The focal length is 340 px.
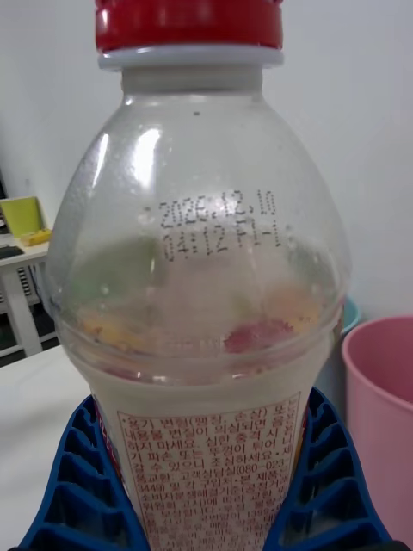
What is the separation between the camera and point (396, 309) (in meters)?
0.40

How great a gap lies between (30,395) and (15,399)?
2.7 cm

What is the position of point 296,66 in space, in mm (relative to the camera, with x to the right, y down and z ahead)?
(117, -264, 418)

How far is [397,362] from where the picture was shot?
36.8 centimetres

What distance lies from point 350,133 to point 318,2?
14.9 cm

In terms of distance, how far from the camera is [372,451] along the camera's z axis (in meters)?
0.28

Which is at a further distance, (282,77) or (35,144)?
(35,144)

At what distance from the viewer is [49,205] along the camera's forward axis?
172.7 cm

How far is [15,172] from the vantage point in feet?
6.91

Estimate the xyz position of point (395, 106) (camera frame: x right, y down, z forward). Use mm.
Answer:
(198, -177, 344)

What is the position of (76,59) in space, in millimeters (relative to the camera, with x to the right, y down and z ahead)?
(-360, -620, 949)

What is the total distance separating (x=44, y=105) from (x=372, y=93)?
4.244 ft

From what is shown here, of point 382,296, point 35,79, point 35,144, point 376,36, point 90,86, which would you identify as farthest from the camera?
point 35,144

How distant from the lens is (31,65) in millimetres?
1253

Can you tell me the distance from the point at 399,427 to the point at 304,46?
1.381 feet

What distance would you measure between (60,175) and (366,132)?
130.2 cm

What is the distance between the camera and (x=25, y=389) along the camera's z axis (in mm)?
709

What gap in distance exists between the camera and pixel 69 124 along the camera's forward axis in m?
1.13

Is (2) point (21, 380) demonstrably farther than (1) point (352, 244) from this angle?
Yes

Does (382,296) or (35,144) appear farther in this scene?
(35,144)

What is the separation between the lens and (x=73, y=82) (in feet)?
3.31

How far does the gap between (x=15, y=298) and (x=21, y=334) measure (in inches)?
7.12

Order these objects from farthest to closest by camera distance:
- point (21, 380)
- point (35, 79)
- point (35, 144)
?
1. point (35, 144)
2. point (35, 79)
3. point (21, 380)
